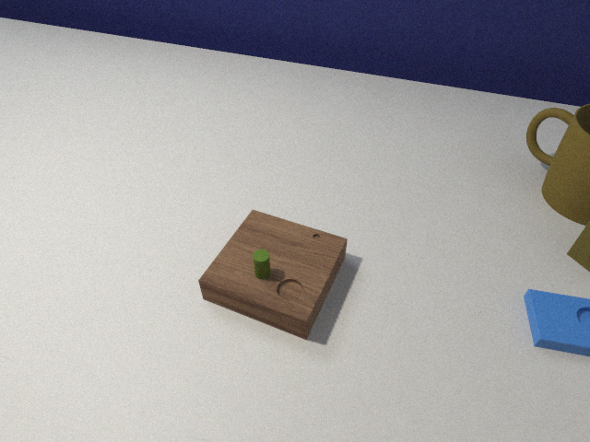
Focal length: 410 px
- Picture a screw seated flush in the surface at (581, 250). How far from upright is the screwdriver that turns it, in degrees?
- 90 deg
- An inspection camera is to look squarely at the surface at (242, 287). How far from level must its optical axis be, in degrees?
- 90 deg
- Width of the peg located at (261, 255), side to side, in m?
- 0.013 metres
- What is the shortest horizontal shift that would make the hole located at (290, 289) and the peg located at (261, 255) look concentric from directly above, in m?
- 0.028 metres
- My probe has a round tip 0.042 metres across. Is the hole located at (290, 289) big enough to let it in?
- no
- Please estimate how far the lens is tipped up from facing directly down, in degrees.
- 46 deg
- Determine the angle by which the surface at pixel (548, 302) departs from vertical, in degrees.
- 90 deg
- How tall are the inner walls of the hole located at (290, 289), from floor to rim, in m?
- 0.003 metres
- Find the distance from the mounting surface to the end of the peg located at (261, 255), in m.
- 0.023 metres
